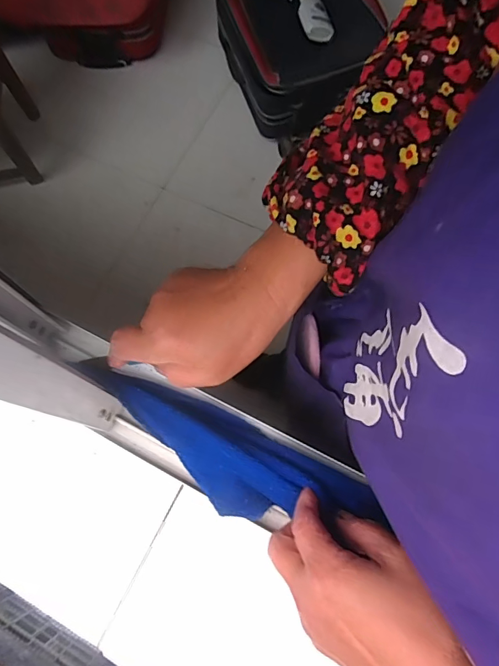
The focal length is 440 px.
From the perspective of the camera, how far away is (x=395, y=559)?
233 millimetres

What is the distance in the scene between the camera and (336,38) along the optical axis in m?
1.213

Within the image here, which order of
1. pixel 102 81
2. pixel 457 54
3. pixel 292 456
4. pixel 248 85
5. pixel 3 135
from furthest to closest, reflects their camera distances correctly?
pixel 102 81
pixel 248 85
pixel 3 135
pixel 292 456
pixel 457 54

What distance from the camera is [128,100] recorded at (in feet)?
4.802

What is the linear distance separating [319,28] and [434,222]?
4.168 feet

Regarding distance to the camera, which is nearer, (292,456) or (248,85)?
(292,456)

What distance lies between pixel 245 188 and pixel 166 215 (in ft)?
0.846

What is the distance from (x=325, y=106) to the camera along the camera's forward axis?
4.065 ft

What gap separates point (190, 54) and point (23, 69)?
51.1 centimetres

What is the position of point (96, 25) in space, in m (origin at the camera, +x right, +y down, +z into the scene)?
(-0.434, -0.863, 1.223)

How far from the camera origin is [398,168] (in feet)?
0.793

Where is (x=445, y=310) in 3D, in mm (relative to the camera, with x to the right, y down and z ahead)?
(73, -8, 168)

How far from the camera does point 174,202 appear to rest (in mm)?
1322

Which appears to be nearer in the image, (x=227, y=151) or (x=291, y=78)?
(x=291, y=78)

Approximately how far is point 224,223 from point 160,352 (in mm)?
1110

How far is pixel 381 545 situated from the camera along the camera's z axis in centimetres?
24.5

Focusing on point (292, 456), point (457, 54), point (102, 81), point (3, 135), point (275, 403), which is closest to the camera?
point (457, 54)

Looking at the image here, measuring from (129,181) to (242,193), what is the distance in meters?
0.343

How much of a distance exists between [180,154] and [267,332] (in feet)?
4.042

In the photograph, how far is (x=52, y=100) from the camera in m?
1.332

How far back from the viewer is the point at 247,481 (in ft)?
1.060

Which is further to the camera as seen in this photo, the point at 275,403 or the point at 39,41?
the point at 39,41

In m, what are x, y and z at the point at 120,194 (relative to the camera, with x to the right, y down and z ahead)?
(-0.397, -0.421, 1.315)
